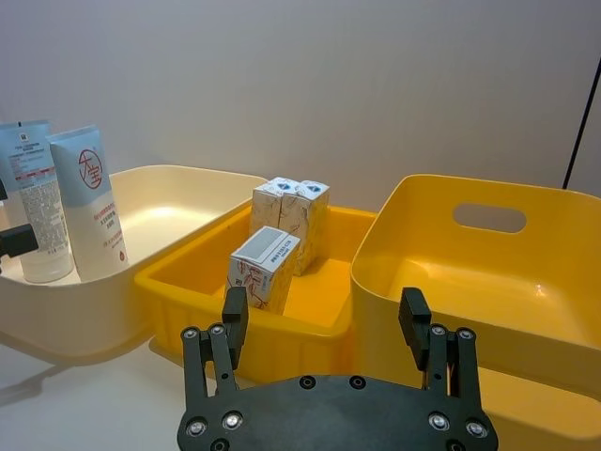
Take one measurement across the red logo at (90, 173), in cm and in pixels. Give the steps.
Actual span ≈ 3.8 cm
Edges: (90, 149), (90, 188)
Span in the image = 188 - 149 = 39 px
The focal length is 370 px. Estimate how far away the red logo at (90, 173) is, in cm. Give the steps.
Depth = focal length * actual span / span in the image = 370 * 3.8 / 39 = 36.1 cm
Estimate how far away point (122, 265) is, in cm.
38.6
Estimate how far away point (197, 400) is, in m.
0.124
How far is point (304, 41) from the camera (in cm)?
47.6
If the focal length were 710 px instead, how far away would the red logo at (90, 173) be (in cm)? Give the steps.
Depth = focal length * actual span / span in the image = 710 * 3.8 / 39 = 69.2 cm
